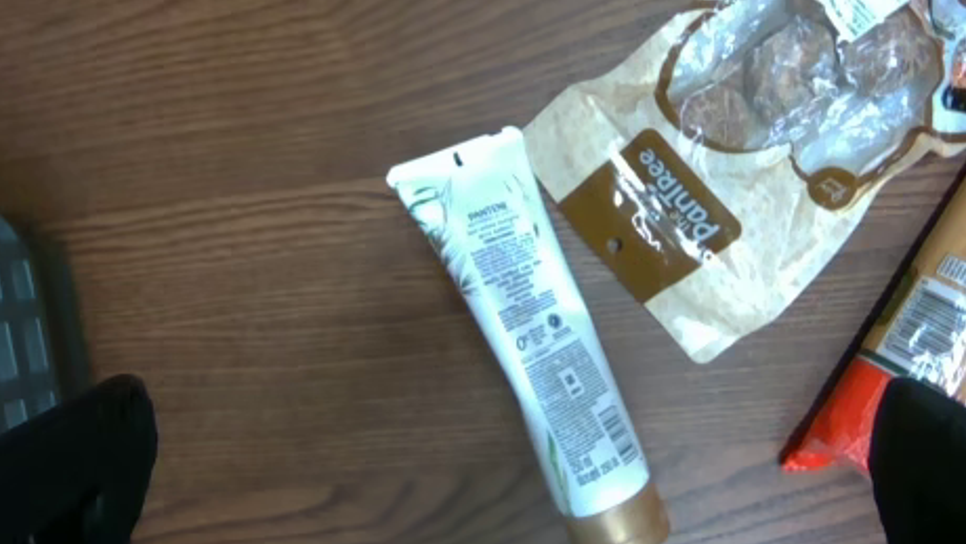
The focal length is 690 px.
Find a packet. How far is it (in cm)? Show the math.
Position in the image: (717, 154)
Opposite edges: (689, 7), (863, 213)
Apparent span = sqrt((863 - 689)^2 + (213 - 7)^2) = 270 px
True span: about 13.4 cm
Distance = focal length * true span / apparent span = 690 * 13.4 / 270 = 34.2 cm
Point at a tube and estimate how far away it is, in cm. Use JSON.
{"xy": [469, 192], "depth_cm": 34.5}
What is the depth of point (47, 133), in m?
0.400
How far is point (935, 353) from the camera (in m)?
0.315
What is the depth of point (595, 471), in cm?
30.8
